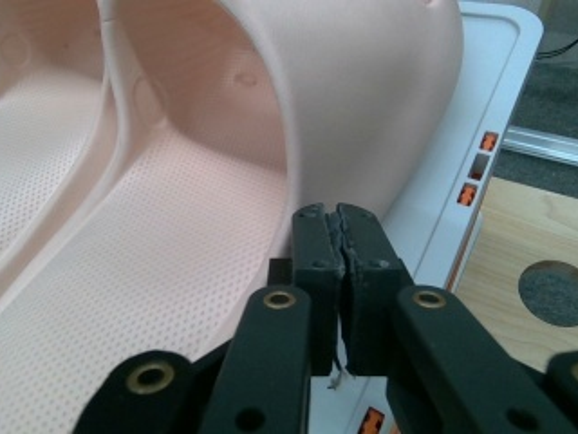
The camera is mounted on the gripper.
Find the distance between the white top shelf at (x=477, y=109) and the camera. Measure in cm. 16.0 cm
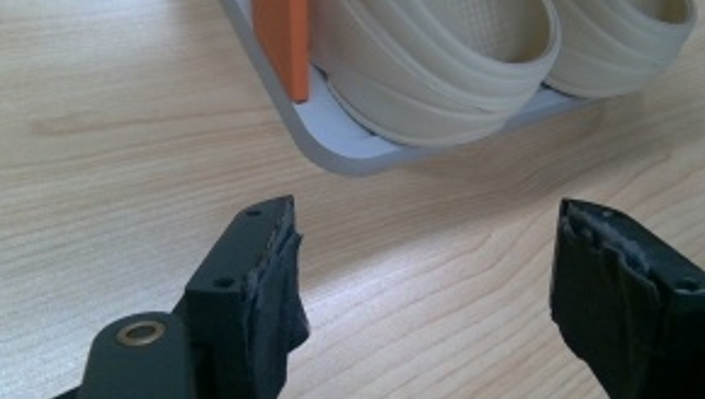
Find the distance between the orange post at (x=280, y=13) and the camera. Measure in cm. 19.6 cm
